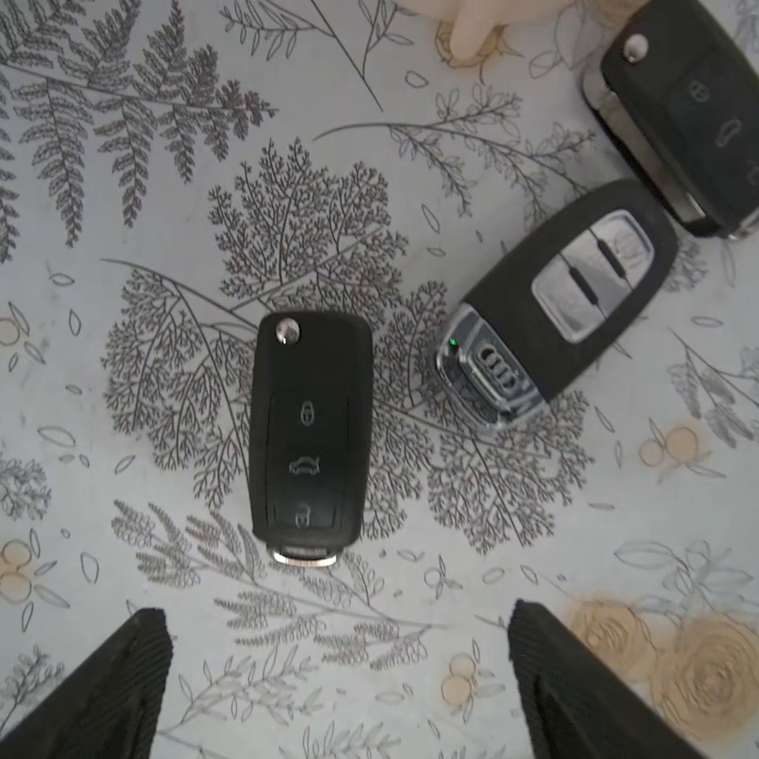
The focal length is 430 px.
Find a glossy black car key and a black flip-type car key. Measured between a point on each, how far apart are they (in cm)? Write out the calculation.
Glossy black car key: at (677, 96), depth ≈ 11.9 cm
Black flip-type car key: at (310, 415), depth ≈ 11.6 cm
Offset in the image plane ≈ 13.2 cm
Depth offset = 11.9 - 11.6 = 0.3 cm
Distance = sqrt(offset in the image plane^2 + depth offset^2) = sqrt(13.2^2 + 0.3^2) = 13.2 cm
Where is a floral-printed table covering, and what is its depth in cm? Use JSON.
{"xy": [31, 196], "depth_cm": 12.5}
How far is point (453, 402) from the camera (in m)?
0.133
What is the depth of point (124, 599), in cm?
13.2
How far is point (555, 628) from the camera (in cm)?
8.3
